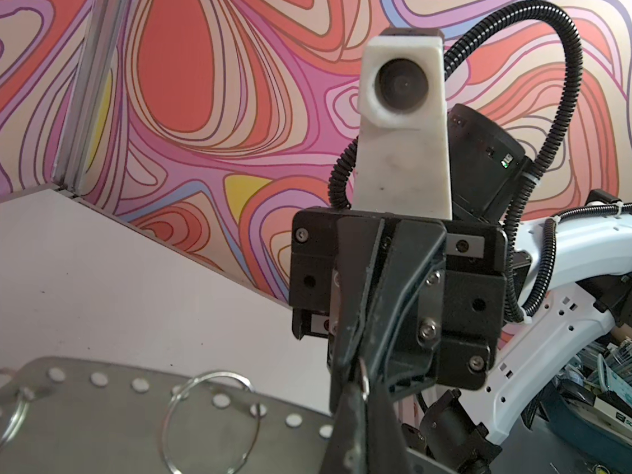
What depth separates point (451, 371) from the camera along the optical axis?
0.561 feet

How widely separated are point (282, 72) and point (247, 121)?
109mm

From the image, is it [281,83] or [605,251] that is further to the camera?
[281,83]

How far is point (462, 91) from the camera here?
1.999 ft

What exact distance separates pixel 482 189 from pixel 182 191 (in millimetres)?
683

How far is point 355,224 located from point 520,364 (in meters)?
0.388

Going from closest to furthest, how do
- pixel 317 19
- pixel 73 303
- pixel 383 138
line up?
1. pixel 383 138
2. pixel 73 303
3. pixel 317 19

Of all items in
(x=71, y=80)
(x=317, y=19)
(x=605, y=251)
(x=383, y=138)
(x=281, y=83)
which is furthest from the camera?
(x=71, y=80)

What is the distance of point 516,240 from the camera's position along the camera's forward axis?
31.2 centimetres

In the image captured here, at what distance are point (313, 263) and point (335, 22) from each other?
0.564 metres

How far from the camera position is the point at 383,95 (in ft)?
0.509

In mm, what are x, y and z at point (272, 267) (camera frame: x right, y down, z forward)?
(-84, 55, 806)

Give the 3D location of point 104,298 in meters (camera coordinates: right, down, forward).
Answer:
(-0.300, 0.079, 0.599)

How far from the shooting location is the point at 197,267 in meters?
0.740

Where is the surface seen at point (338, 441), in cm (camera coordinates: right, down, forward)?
(0.5, 3.7, 7.8)

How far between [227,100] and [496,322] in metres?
0.656

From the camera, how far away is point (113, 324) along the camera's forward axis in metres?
0.569

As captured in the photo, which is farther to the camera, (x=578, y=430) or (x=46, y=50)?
(x=578, y=430)

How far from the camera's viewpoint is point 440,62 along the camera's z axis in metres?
0.140

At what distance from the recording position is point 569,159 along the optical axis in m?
0.613

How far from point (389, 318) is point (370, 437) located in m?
0.044

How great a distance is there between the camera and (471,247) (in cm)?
17.1

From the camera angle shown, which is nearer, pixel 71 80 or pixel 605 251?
pixel 605 251
